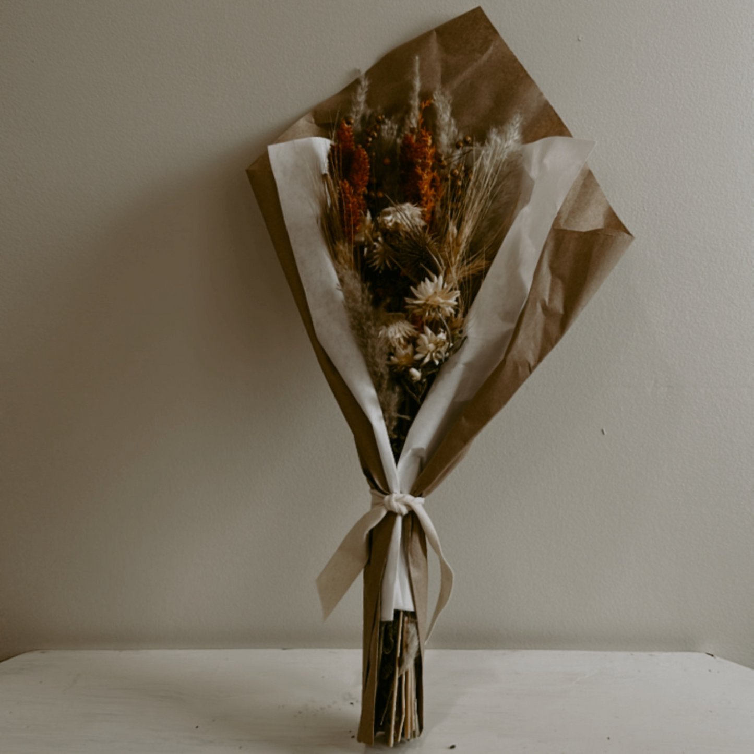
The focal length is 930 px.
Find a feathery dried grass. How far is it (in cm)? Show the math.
Pixel: (480, 210)
Endpoints: (464, 306), (516, 118)
Size in the image = √((516 - 464)² + (306 - 118)²) = 195 px
Real size ≈ 13.6 cm
Depth = focal length × real size / size in the image = 930 × 13.6 / 195 = 64.9 cm
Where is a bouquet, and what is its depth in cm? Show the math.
Pixel: (428, 294)
Endpoints: (369, 743), (464, 14)
Size in the image = √((464 - 369)² + (743 - 14)²) = 735 px
Real size ≈ 50.1 cm
Depth = focal length × real size / size in the image = 930 × 50.1 / 735 = 63.4 cm
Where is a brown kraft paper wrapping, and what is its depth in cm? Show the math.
Pixel: (543, 309)
Endpoints: (369, 742), (479, 8)
Size in the image = √((479 - 369)² + (742 - 8)²) = 742 px
Real size ≈ 52.4 cm
Depth = focal length × real size / size in the image = 930 × 52.4 / 742 = 65.7 cm
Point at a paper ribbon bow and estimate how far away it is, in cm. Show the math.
Pixel: (360, 552)
Endpoints: (316, 583), (433, 525)
Size in the image = √((433 - 316)² + (583 - 525)²) = 131 px
Real size ≈ 8.8 cm
Depth = focal length × real size / size in the image = 930 × 8.8 / 131 = 62.5 cm
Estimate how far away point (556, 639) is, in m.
0.737
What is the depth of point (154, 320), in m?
0.727
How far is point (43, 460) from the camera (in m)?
0.734
